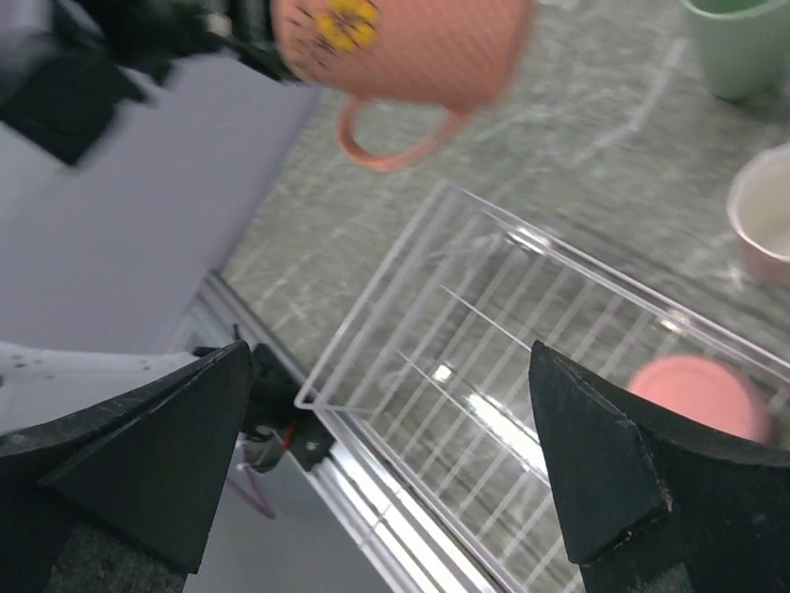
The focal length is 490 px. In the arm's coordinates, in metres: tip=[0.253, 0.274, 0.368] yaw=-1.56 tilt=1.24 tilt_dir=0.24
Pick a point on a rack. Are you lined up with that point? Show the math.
Rack: pixel (424, 367)
Where the gripper would land if it went straight down: (625, 410)
Gap right in the picture ≈ -0.209 m
Gap up in the picture ≈ 0.055 m
Picture right, in the arm's axes = (cos(yaw), sin(yaw)) = (cos(-1.56), sin(-1.56)) = (0.011, -1.000)
Picture up, in the arm's axes = (-sin(yaw), cos(yaw)) = (1.000, 0.011)
Move = gap right × picture right + gap up × picture up = -0.209 × (0.011, -1.000) + 0.055 × (1.000, 0.011) = (0.053, 0.210) m
New position = tip + move = (0.253, 0.274) + (0.053, 0.210) = (0.306, 0.484) m
Length of the move = √(0.053² + 0.210²) = 0.217 m
Lined up (within 0.02 m)? 0.217 ≥ 0.02, so no
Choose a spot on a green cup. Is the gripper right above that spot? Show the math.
Green cup: pixel (738, 36)
Where the gripper would land if it went straight down: (625, 410)
Gap right in the picture ≈ 0.129 m
Gap up in the picture ≈ 0.258 m
Picture right, in the arm's axes = (cos(yaw), sin(yaw)) = (cos(-1.56), sin(-1.56)) = (0.011, -1.000)
Picture up, in the arm's axes = (-sin(yaw), cos(yaw)) = (1.000, 0.011)
Move = gap right × picture right + gap up × picture up = 0.129 × (0.011, -1.000) + 0.258 × (1.000, 0.011) = (0.259, -0.126) m
New position = tip + move = (0.253, 0.274) + (0.259, -0.126) = (0.512, 0.148) m
Length of the move = √(0.259² + (-0.126)²) = 0.288 m
Lined up (within 0.02 m)? 0.288 ≥ 0.02, so no
